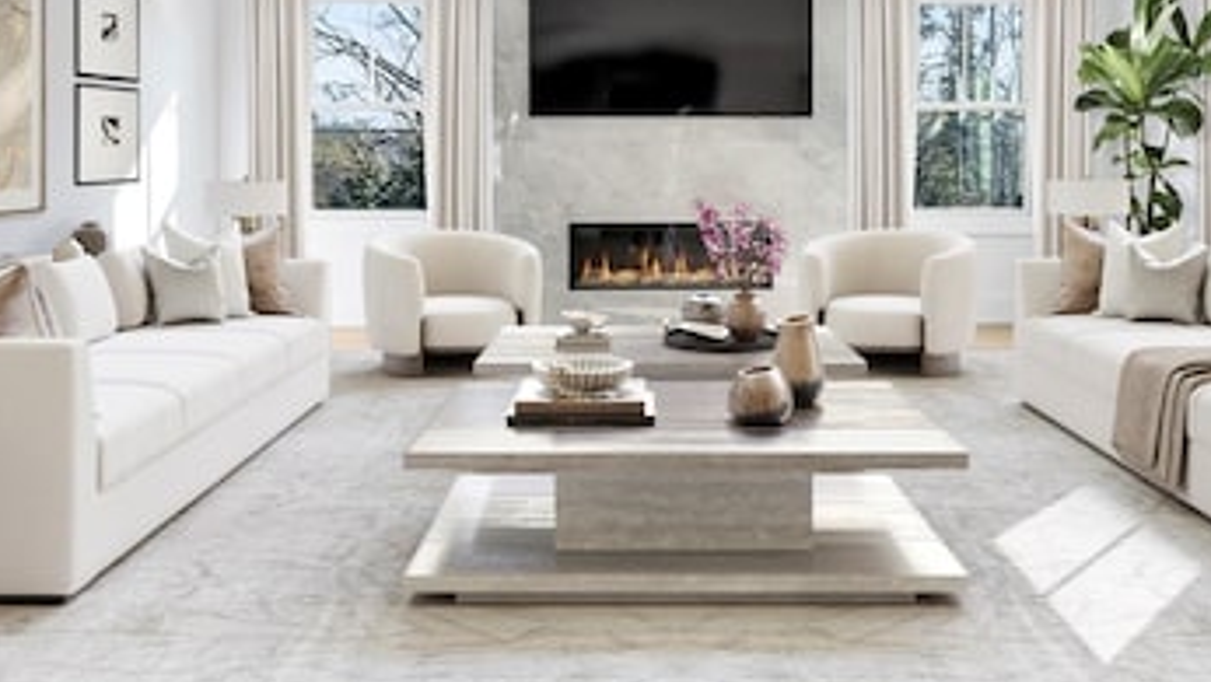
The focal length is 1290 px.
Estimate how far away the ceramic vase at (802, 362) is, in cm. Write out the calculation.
Endpoints: (790, 315), (808, 410)
Physical size: about 27.3 cm
Size in pixels = sqrt((808 - 790)^2 + (410 - 315)^2) = 97 px
Distance from the camera = focal length * physical size / size in pixels = 1290 * 27.3 / 97 = 363.1 cm
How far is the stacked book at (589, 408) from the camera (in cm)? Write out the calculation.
Endpoints: (509, 405), (656, 405)
Physical size: about 38.7 cm
Size in pixels = 656 - 509 = 147 px
Distance from the camera = focal length * physical size / size in pixels = 1290 * 38.7 / 147 = 339.6 cm
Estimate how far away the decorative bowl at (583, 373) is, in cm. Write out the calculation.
Endpoints: (534, 376), (633, 374)
Physical size: about 26.7 cm
Size in pixels = sqrt((633 - 534)^2 + (376 - 374)^2) = 99 px
Distance from the camera = focal length * physical size / size in pixels = 1290 * 26.7 / 99 = 347.9 cm
